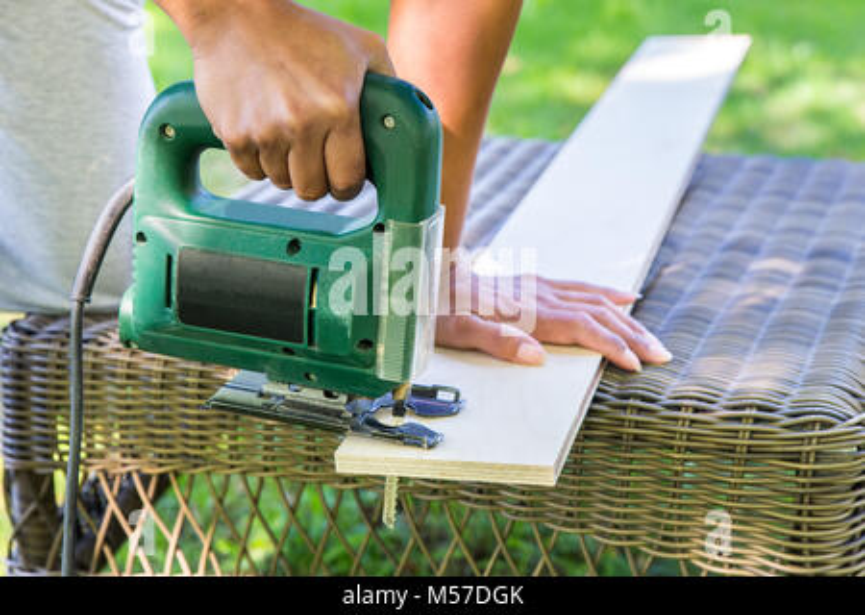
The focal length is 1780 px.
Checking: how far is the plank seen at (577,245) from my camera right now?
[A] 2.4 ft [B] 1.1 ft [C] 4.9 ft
C
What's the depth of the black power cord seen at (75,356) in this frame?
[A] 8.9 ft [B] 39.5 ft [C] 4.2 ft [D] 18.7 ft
C
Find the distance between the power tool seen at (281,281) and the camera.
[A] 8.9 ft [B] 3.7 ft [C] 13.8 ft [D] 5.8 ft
B
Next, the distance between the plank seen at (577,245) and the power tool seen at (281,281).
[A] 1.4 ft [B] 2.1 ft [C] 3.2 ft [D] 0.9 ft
A
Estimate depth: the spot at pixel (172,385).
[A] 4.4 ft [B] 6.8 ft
A
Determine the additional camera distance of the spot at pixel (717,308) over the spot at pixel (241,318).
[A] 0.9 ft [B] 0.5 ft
A
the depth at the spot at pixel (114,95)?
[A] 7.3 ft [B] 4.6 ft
B
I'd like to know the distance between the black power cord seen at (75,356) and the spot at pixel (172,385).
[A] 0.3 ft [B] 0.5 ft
A
